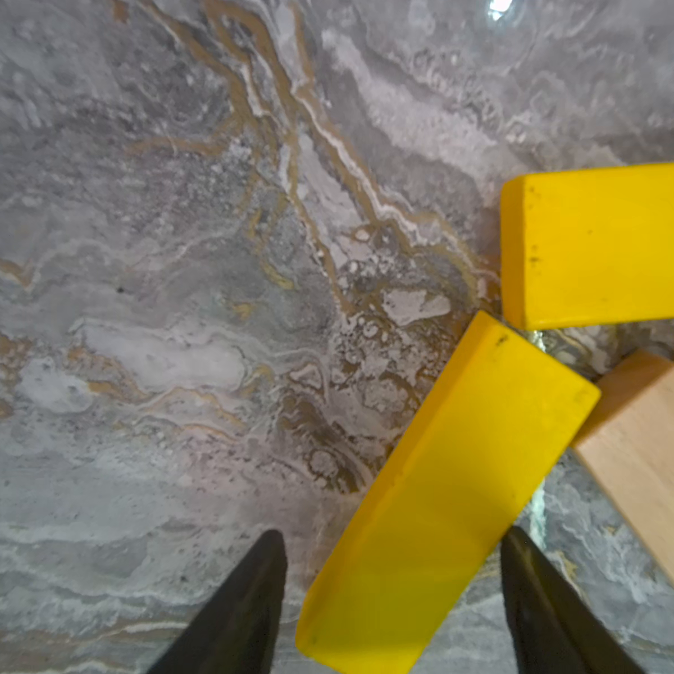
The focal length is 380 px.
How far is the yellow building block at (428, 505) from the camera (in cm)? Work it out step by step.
True size ≈ 3.1 cm
Edges: (379, 474), (494, 546)
Size in the image = √((494 - 379)² + (546 - 474)²) = 136 px
Depth = focal length × true size / size in the image = 380 × 3.1 / 136 = 8.7 cm
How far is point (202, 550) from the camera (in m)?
0.105
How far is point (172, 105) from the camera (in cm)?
8.2
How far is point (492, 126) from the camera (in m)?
0.085
